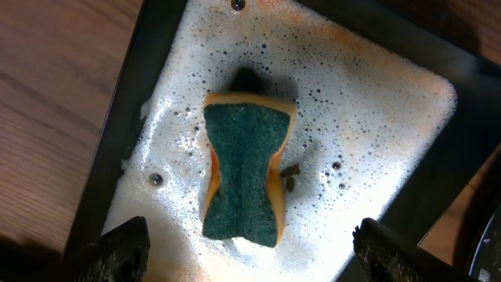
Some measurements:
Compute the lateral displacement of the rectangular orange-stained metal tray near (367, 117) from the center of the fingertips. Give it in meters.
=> right 0.074 m
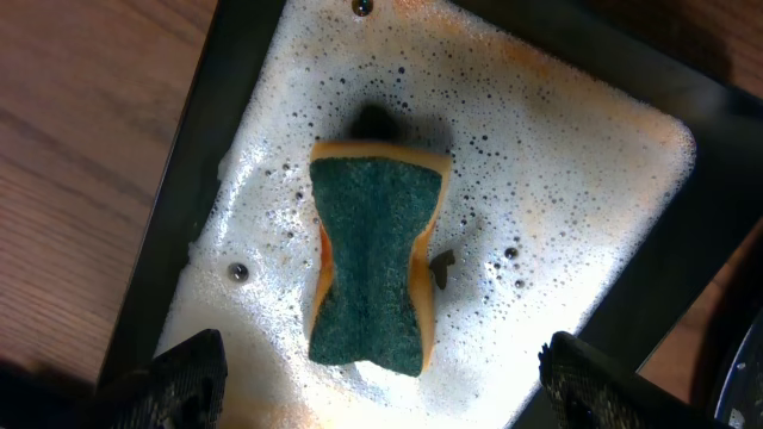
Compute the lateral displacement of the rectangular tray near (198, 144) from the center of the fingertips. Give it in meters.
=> left 0.073 m
